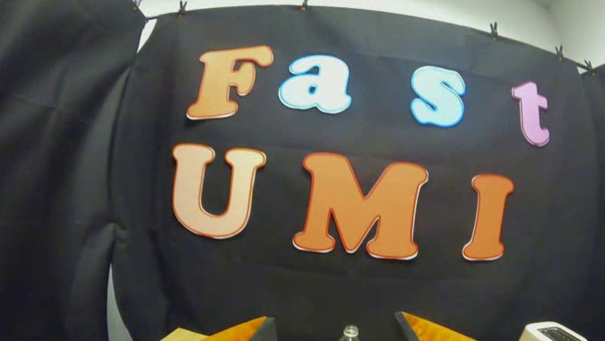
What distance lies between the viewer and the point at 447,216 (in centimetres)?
76.5

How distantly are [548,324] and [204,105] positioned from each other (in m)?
1.348

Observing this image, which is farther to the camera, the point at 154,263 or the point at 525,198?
the point at 154,263

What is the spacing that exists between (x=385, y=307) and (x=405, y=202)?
0.383m

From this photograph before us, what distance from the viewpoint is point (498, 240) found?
719 mm

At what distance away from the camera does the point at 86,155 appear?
2.660ft

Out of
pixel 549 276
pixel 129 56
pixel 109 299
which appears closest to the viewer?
pixel 549 276

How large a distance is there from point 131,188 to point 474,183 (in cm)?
115.0

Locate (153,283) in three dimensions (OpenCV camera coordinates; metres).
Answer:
(-0.571, 0.468, 0.896)

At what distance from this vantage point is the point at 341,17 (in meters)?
0.952

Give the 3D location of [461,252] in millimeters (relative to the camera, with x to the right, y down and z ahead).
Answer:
(477, 284, 742)

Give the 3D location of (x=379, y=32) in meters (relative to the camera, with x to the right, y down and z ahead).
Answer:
(0.267, -0.575, 0.910)

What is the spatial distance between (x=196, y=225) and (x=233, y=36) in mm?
798

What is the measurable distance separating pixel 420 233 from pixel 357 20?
0.891m

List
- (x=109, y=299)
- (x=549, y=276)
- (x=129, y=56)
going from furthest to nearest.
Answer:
1. (x=129, y=56)
2. (x=109, y=299)
3. (x=549, y=276)

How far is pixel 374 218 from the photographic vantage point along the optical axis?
32.00 inches

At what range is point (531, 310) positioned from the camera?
0.636 m

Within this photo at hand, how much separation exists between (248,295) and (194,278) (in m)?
0.205

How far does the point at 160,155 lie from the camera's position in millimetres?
947

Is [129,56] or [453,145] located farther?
[129,56]

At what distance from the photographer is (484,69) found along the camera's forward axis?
82.3 centimetres

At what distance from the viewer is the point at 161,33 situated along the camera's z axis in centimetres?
102.1

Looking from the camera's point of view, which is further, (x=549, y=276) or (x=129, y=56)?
(x=129, y=56)
